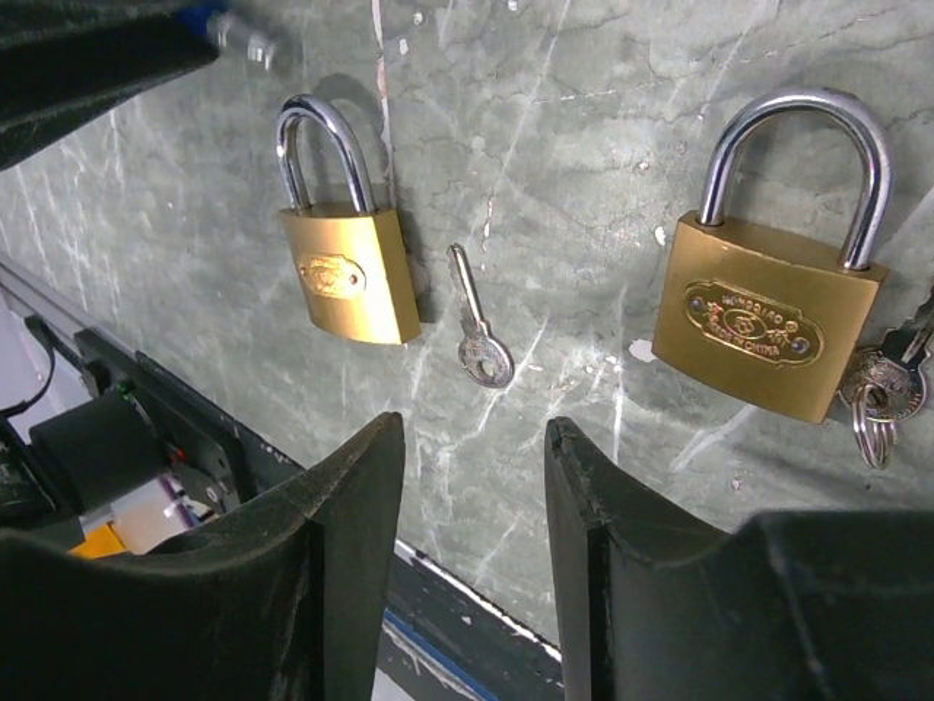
A gripper closing on the brass padlock @ (769,295) needs an opening of about 3 cm.
In real life, the brass padlock @ (769,295) is about 6 cm long.
Of the small silver key @ (486,361) and the shackle @ (831,102), the one in front from the camera's view is the shackle.
From the viewpoint of this photo, the brass padlock @ (769,295) is 11 cm away.
